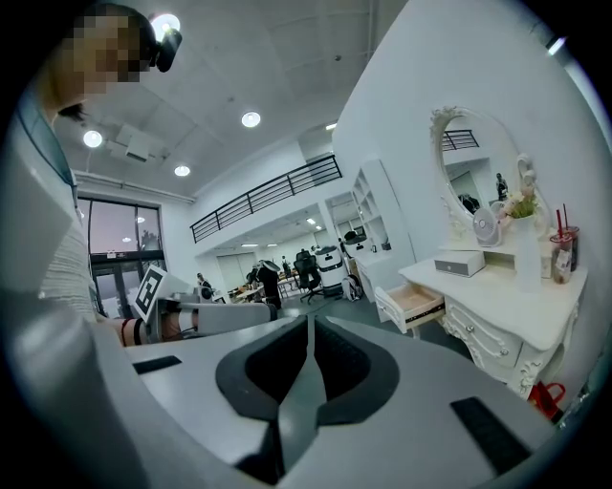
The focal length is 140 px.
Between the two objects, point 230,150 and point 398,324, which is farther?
point 230,150

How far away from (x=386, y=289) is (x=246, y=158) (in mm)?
5553

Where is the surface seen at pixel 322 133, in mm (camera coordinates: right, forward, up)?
(485, 4240, 3891)

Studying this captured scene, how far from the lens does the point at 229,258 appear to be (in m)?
5.952

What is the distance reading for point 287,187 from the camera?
165.48 inches

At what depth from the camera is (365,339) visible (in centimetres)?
6.6

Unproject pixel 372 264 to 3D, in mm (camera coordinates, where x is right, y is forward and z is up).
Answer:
(727, 1558, -214)

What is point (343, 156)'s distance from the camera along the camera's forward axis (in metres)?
2.889

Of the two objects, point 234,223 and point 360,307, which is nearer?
point 360,307

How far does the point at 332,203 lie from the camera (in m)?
4.439

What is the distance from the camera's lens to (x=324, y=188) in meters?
3.867

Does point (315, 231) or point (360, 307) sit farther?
point (315, 231)

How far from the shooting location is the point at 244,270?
6.278 metres

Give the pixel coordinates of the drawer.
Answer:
(410, 307)

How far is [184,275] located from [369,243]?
587.7 centimetres

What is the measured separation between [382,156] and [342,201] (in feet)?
10.031

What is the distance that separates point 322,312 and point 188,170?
5.949m

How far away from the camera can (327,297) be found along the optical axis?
121.25 inches
